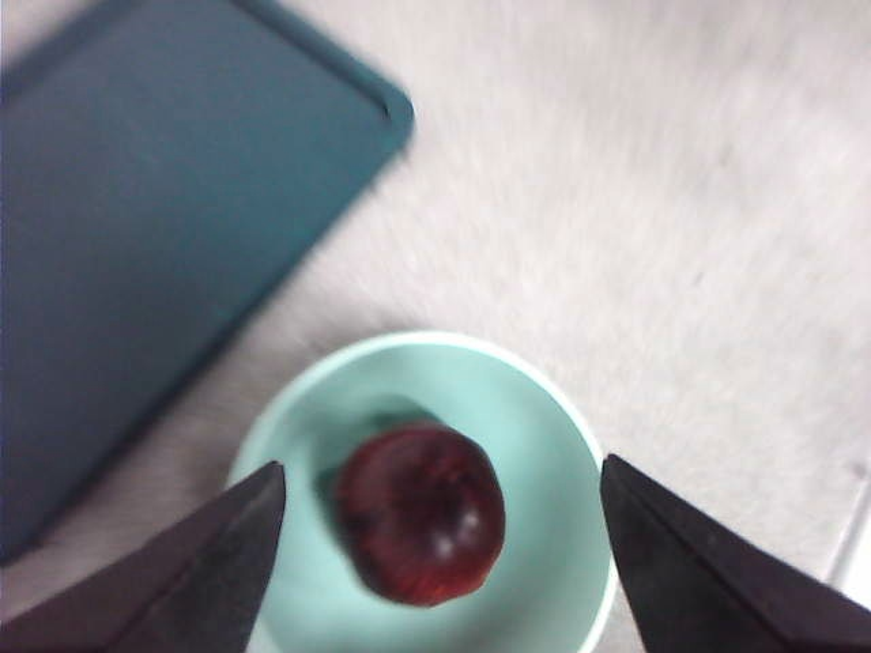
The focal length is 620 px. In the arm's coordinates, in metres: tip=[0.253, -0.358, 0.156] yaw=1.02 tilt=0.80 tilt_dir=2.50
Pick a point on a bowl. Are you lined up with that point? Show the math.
Bowl: pixel (551, 450)
Going straight down, the gripper lands at: (430, 524)
Gap right in the picture ≈ 0.045 m
Gap up in the picture ≈ 0.029 m
Picture right, in the arm's axes = (cos(yaw), sin(yaw)) = (cos(1.02), sin(1.02)) = (0.523, 0.852)
Picture up, in the arm's axes = (-sin(yaw), cos(yaw)) = (-0.852, 0.523)
Move = gap right · picture right + gap up · picture up = 0.045 · (0.523, 0.852) + 0.029 · (-0.852, 0.523) = (-0.001, 0.054) m
Target = tip + move = (0.253, -0.358) + (-0.001, 0.054) = (0.252, -0.304) m
Distance to move = √((-0.001)² + 0.054²) = 0.054 m
Lined up (within 0.02 m)? 0.054 ≥ 0.02, so no
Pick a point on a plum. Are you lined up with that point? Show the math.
Plum: pixel (419, 514)
Going straight down, the gripper lands at: (430, 524)
Gap right in the picture ≈ -0.003 m
Gap up in the picture ≈ 0.003 m
Picture right, in the arm's axes = (cos(yaw), sin(yaw)) = (cos(1.02), sin(1.02)) = (0.523, 0.852)
Picture up, in the arm's axes = (-sin(yaw), cos(yaw)) = (-0.852, 0.523)
Move = gap right · picture right + gap up · picture up = -0.003 · (0.523, 0.852) + 0.003 · (-0.852, 0.523) = (-0.004, -0.001) m
Target = tip + move = (0.253, -0.358) + (-0.004, -0.001) = (0.249, -0.359) m
Distance to move = √((-0.004)² + (-0.001)²) = 0.004 m
Lined up (within 0.02 m)? 0.004 < 0.02, so yes
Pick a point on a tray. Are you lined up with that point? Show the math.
Tray: pixel (149, 219)
Going straight down, the gripper lands at: (430, 524)
Gap right in the picture ≈ -0.119 m
Gap up in the picture ≈ 0.132 m
Picture right, in the arm's axes = (cos(yaw), sin(yaw)) = (cos(1.02), sin(1.02)) = (0.523, 0.852)
Picture up, in the arm's axes = (-sin(yaw), cos(yaw)) = (-0.852, 0.523)
Move = gap right · picture right + gap up · picture up = -0.119 · (0.523, 0.852) + 0.132 · (-0.852, 0.523) = (-0.175, -0.032) m
Target = tip + move = (0.253, -0.358) + (-0.175, -0.032) = (0.078, -0.390) m
Distance to move = √((-0.175)² + (-0.032)²) = 0.178 m
Lined up (within 0.02 m)? 0.178 ≥ 0.02, so no
